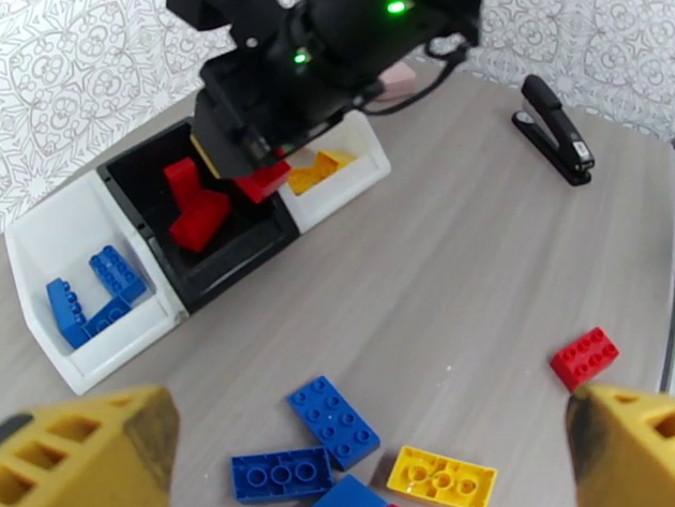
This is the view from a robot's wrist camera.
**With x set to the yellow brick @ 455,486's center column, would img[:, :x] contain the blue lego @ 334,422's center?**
yes

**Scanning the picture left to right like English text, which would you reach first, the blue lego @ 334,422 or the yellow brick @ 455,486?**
the blue lego

